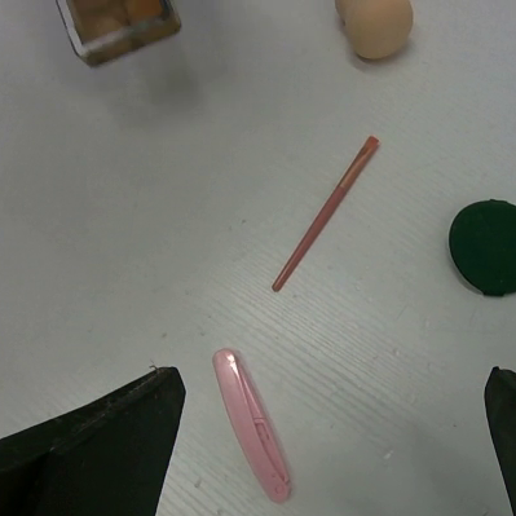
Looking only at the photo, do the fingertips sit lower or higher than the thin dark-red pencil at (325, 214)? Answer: In the photo, the fingertips appear lower than the thin dark-red pencil at (325, 214).
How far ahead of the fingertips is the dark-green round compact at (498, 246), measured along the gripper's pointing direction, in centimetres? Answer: Something like 11.7 cm.
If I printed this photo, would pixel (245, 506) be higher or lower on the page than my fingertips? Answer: In the photo, pixel (245, 506) appears lower than the fingertips.
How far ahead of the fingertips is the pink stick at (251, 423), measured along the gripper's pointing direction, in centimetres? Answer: Something like 3.9 cm.
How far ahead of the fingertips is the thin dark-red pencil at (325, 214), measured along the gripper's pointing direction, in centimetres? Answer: Something like 13.8 cm.
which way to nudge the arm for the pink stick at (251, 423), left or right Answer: Left!
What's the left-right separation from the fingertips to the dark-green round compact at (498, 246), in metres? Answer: Estimate: 0.087 m to the right.
